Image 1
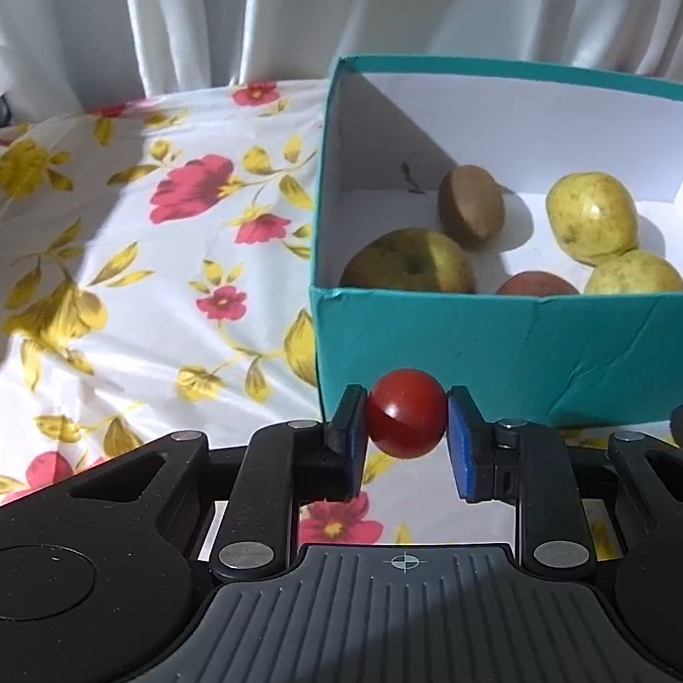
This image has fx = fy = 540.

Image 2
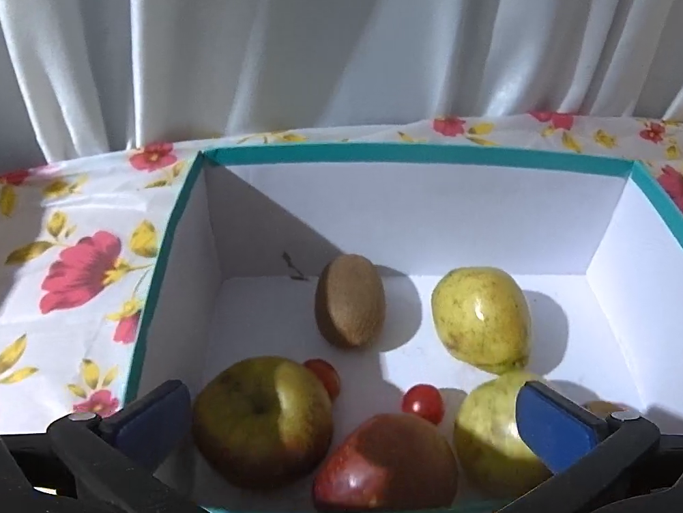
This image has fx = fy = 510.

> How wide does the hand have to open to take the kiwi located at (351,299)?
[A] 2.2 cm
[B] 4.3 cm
B
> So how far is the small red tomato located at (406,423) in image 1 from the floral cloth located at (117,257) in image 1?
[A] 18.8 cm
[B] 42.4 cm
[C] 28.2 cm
C
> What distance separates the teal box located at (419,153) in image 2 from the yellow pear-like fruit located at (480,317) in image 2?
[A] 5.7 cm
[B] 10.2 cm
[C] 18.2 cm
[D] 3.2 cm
B
